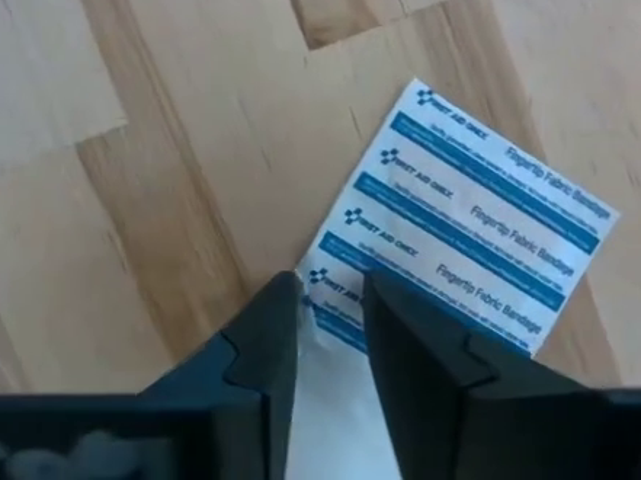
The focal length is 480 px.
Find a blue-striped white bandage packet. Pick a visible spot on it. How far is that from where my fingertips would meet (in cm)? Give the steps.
Where the fingertips would meet: pixel (341, 295), depth ≈ 10.9 cm
Blue-striped white bandage packet: pixel (473, 233), depth ≈ 10.9 cm
Ahead = object depth − fingertip depth = 10.9 − 10.9 = 0.0 cm
Right of the fingertips ≈ 3.0 cm
Down from the fingertips ≈ -1.4 cm
Distance = √(ahead² + right² + down²) = √(0.0² + 3.0² + (-1.4)²) = 3.3 cm
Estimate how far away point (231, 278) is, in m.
0.11
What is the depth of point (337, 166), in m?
0.11
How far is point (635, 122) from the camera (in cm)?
11.0
